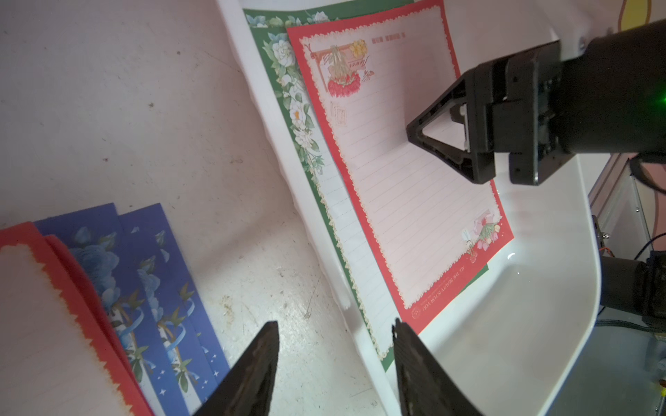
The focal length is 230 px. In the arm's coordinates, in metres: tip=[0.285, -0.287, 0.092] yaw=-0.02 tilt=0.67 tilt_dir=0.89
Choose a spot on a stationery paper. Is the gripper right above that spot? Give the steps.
Stationery paper: at (378, 64)
Going straight down, the gripper lands at: (286, 285)
Gap right in the image ≈ 0.076 m
Gap up in the image ≈ 0.167 m
Image right, in the arm's axes = (cos(yaw), sin(yaw)) = (cos(-0.02), sin(-0.02)) = (1.000, -0.020)
Image up, in the arm's axes = (-sin(yaw), cos(yaw)) = (0.020, 1.000)
Move = gap right · image right + gap up · image up = 0.076 · (1.000, -0.020) + 0.167 · (0.020, 1.000) = (0.079, 0.165) m
Goal = tip + move = (0.285, -0.287) + (0.079, 0.165) = (0.364, -0.122) m
Distance to move = √(0.079² + 0.165²) = 0.183 m
Lined up (within 0.02 m)? 0.183 ≥ 0.02, so no
